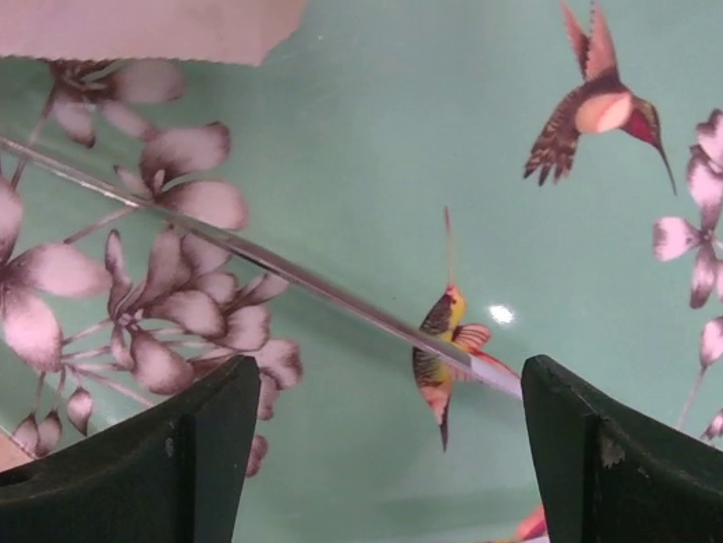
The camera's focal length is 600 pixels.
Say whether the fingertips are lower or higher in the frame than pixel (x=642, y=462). Higher
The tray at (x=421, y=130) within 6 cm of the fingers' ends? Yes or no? No
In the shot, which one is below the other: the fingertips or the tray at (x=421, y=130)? The fingertips
